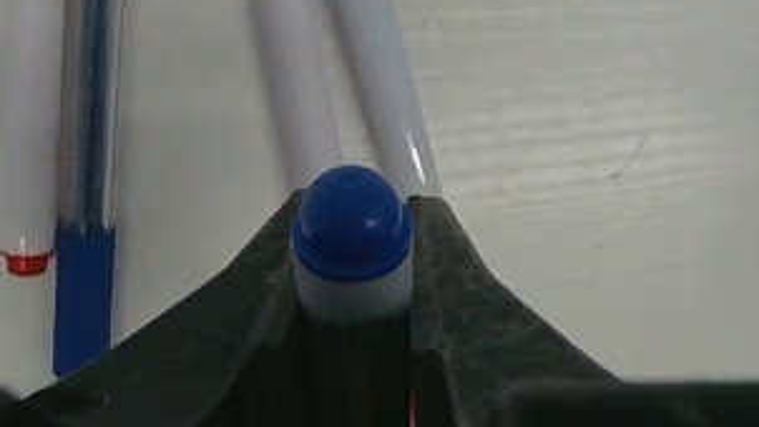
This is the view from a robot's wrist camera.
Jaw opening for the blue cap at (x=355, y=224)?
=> 1.2 cm
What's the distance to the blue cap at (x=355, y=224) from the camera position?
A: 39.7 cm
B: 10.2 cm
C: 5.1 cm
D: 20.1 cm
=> B: 10.2 cm
